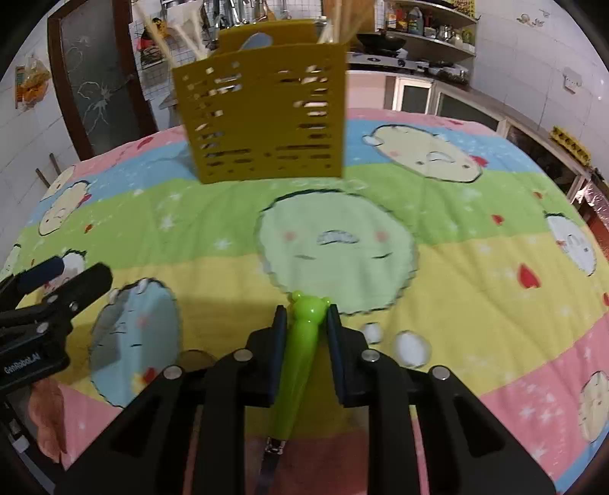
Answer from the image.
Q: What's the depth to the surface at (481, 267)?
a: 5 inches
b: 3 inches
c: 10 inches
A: a
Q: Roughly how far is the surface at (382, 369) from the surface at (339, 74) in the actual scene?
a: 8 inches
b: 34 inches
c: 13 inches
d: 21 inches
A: a
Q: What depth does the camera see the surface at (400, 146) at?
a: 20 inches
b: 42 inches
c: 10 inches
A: c
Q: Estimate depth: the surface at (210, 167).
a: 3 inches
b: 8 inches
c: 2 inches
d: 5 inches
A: b
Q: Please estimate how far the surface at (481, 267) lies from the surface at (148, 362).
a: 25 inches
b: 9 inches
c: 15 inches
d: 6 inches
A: b
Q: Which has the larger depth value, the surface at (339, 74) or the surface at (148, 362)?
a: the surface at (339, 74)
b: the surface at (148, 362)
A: a
